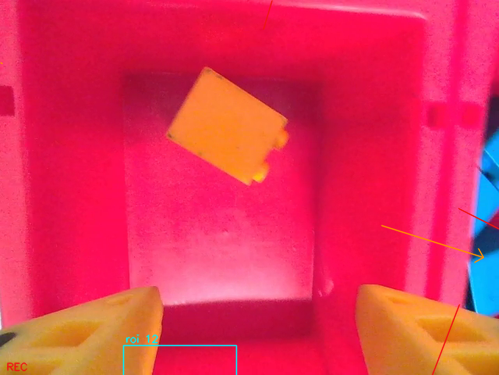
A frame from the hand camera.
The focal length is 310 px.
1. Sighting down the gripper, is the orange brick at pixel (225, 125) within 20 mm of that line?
no
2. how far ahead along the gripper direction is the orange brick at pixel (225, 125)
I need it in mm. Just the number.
51
